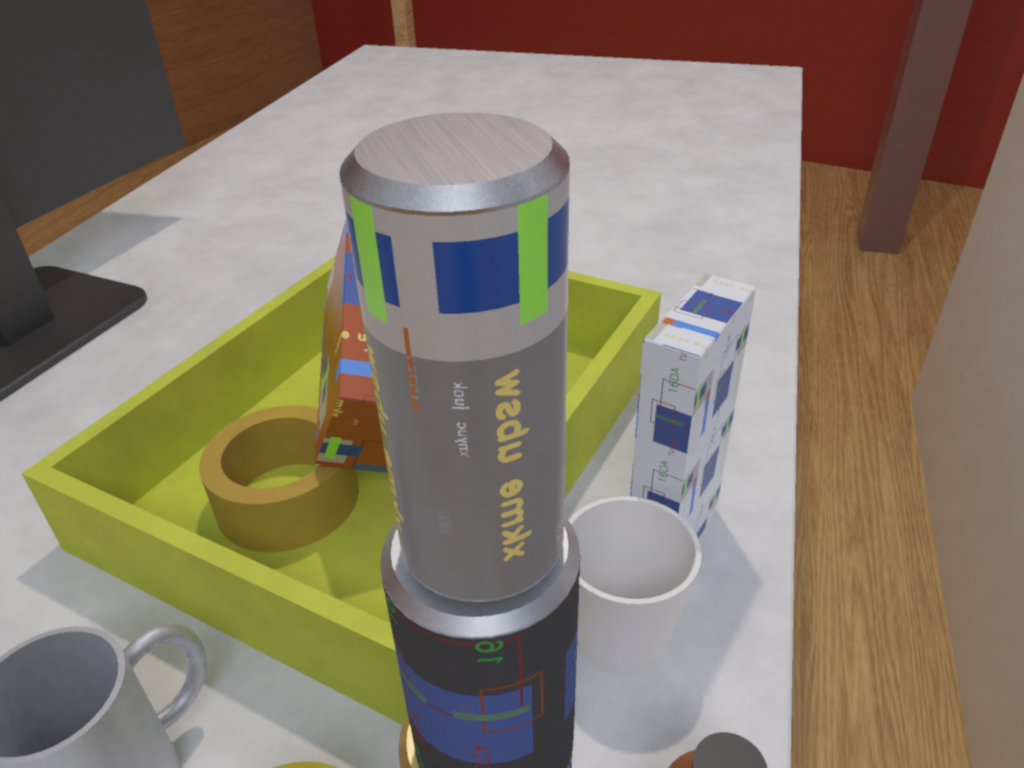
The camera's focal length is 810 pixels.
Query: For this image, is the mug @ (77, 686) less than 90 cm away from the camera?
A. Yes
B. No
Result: A. Yes
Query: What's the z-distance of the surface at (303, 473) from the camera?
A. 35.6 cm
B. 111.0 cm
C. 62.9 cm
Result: C. 62.9 cm
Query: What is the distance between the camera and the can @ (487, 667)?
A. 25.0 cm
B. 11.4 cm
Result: A. 25.0 cm
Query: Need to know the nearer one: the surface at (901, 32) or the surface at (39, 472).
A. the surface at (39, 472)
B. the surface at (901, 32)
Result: A. the surface at (39, 472)
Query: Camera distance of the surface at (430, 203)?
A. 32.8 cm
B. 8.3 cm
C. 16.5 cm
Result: C. 16.5 cm
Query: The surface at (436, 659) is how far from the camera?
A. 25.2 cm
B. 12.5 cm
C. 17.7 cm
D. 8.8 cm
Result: A. 25.2 cm
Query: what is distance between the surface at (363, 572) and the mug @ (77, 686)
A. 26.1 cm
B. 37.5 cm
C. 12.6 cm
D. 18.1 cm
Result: D. 18.1 cm
